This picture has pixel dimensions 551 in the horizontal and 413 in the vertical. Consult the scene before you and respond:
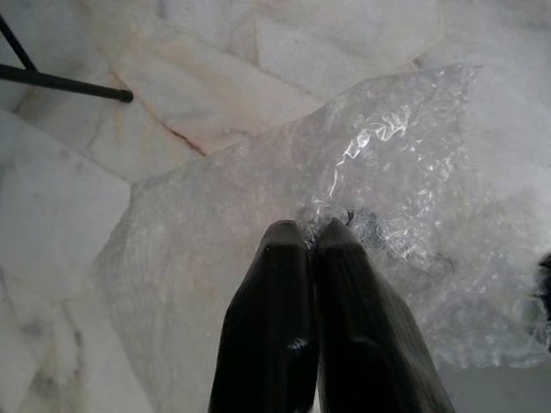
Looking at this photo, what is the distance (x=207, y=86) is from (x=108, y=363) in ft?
2.171

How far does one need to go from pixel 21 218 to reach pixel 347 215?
99.3 centimetres

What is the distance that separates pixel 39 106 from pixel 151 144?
0.316 meters

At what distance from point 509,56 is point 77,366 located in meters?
1.107

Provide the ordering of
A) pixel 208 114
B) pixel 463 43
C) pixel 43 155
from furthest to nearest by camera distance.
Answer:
pixel 43 155 > pixel 208 114 > pixel 463 43

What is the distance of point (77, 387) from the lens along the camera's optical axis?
825 millimetres

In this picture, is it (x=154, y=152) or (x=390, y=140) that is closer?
(x=390, y=140)

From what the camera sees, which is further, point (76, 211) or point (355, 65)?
point (76, 211)

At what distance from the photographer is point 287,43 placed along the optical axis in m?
0.690

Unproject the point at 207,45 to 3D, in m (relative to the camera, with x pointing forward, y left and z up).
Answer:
(0.739, 0.149, 0.343)

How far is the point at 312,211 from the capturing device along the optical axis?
9.5 cm

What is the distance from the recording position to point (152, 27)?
783 millimetres

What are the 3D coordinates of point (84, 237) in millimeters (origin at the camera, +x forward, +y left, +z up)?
(827, 454, -69)

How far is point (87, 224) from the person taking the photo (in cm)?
82.6

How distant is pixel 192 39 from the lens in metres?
0.752

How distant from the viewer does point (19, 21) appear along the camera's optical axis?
0.845 meters

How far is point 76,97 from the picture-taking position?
82.6 centimetres

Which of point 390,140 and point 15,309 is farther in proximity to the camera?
point 15,309

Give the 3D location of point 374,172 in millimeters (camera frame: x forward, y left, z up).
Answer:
(110, -30, 11)

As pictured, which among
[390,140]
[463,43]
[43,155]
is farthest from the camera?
[43,155]

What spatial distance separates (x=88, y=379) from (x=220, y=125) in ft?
2.175

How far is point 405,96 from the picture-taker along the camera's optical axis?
0.115 metres

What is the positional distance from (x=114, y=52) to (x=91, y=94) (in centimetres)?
15.4
